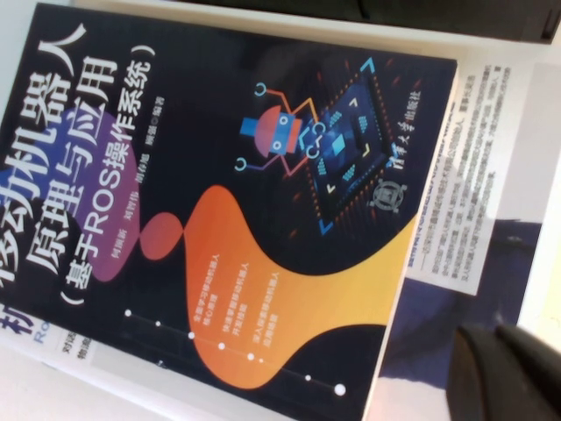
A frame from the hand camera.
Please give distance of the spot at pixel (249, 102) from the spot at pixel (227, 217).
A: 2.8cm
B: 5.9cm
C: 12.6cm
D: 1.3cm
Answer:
B: 5.9cm
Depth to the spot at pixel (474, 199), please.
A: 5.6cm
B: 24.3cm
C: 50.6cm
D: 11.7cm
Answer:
B: 24.3cm
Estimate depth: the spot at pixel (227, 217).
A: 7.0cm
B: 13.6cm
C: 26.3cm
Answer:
C: 26.3cm
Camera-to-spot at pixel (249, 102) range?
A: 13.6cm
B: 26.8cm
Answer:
B: 26.8cm
